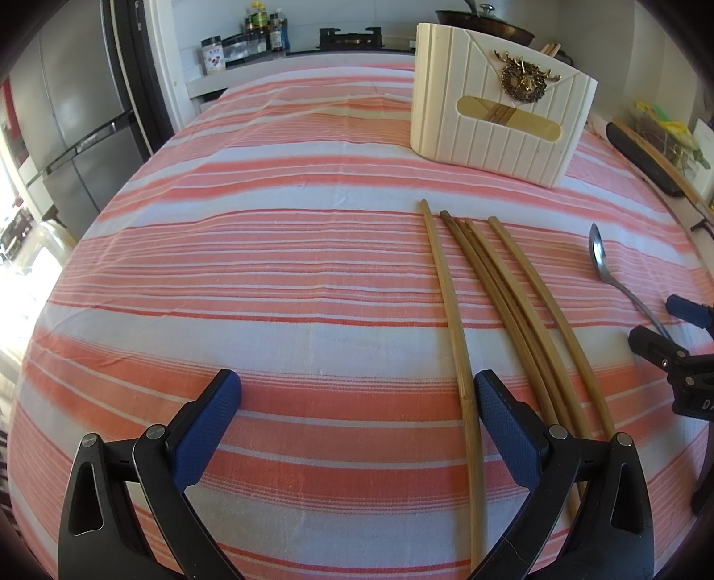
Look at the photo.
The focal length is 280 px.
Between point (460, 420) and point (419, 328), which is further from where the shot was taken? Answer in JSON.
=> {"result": "point (419, 328)"}
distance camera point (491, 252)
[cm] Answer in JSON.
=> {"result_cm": 14.5}
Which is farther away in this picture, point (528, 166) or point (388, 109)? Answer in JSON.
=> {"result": "point (388, 109)"}
